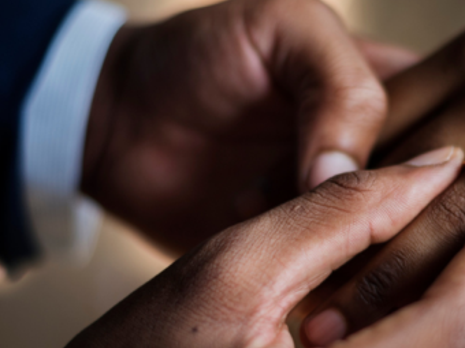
Find the depth of the white dress shirt cuff. Its depth is about 21.4 cm.
